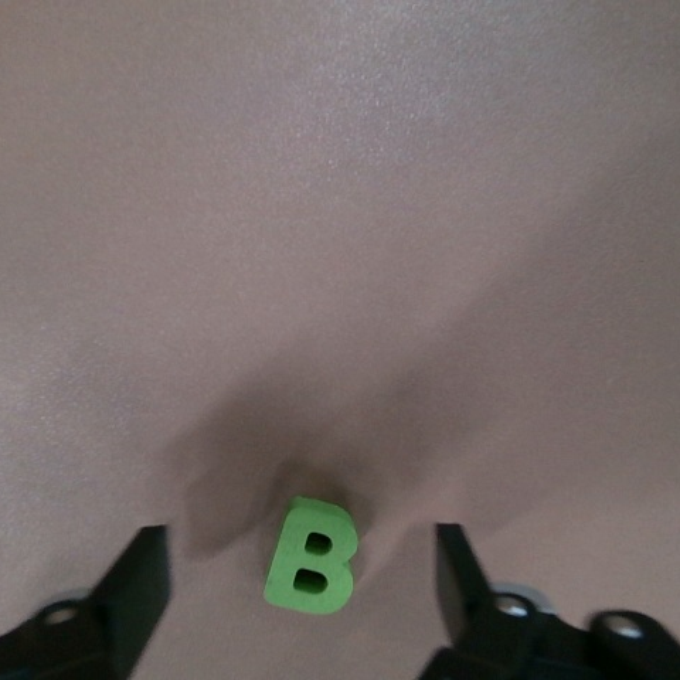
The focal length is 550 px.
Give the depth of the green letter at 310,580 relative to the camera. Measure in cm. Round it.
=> 16 centimetres
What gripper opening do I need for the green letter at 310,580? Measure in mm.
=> 22 millimetres
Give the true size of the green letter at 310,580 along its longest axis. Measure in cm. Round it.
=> 3 centimetres
